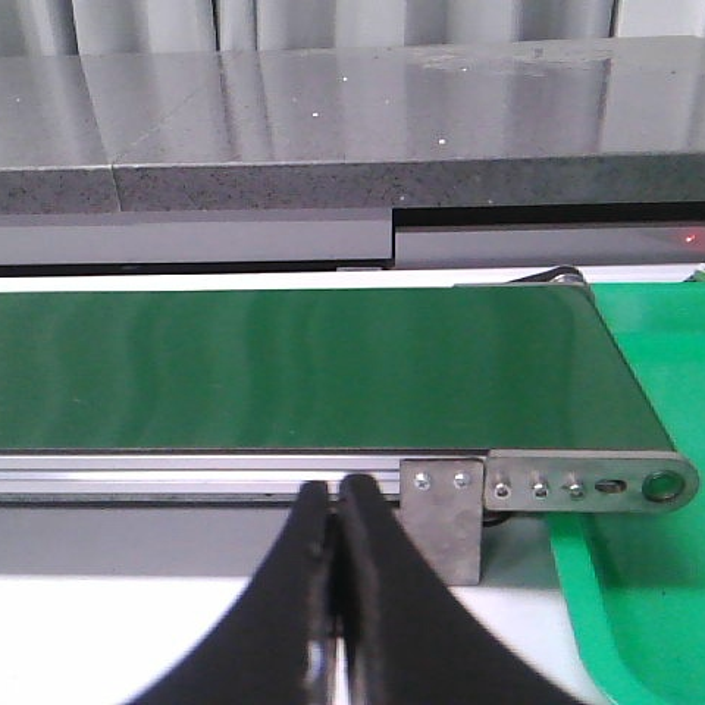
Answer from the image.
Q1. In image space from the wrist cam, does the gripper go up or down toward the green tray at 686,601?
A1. Down.

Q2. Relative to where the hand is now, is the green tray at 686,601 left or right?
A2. Right.

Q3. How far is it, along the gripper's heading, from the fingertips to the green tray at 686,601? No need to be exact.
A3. 0.15 m.

